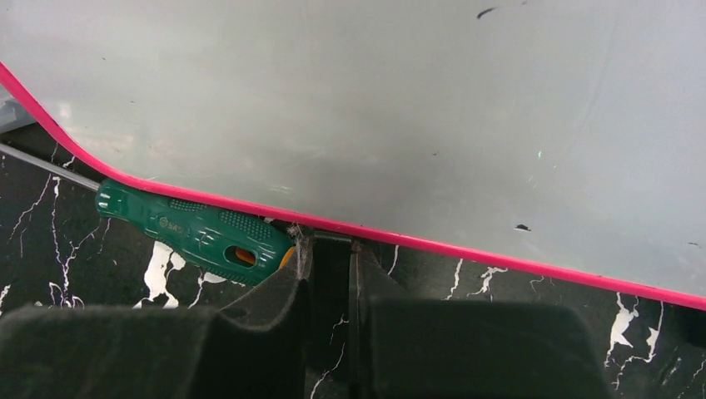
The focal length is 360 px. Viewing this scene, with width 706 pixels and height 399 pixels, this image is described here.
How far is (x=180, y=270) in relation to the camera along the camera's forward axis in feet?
0.535

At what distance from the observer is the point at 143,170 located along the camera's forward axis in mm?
132

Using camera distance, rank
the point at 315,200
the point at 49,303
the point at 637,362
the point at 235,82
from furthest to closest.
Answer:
the point at 49,303
the point at 637,362
the point at 315,200
the point at 235,82

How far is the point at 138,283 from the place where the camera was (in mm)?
165

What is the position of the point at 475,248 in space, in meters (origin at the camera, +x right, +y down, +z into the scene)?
(0.042, 0.016, 0.123)

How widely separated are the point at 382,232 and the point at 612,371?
11.3 centimetres

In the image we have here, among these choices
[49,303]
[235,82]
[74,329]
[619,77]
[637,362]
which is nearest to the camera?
[74,329]

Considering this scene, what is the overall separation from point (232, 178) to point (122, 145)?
39 millimetres

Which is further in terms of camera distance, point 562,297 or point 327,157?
point 562,297

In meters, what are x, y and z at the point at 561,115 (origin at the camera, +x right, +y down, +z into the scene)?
(0.046, -0.019, 0.079)

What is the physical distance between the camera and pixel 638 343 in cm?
14.4

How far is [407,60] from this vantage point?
7.6 cm

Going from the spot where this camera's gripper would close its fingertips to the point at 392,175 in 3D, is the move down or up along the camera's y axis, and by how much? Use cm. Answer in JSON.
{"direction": "up", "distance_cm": 2.6}

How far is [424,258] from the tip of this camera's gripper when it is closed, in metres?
0.038

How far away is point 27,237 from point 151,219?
80mm

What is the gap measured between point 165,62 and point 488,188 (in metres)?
0.092

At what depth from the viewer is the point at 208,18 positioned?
7.8 centimetres

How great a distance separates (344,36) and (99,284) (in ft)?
0.545

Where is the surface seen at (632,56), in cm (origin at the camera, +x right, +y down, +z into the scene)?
(5.2, -2.7, 6.6)

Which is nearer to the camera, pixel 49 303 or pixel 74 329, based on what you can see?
pixel 74 329

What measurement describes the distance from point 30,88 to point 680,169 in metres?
0.178

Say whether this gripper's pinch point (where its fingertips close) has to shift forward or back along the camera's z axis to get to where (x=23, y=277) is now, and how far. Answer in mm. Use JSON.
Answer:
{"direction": "forward", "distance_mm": 22}

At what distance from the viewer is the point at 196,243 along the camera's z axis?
13.9 cm

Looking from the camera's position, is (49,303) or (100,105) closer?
(100,105)

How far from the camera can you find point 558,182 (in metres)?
0.094

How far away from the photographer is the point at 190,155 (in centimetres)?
11.8

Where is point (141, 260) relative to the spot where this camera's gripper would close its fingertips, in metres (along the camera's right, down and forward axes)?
(-0.090, 0.009, 0.016)
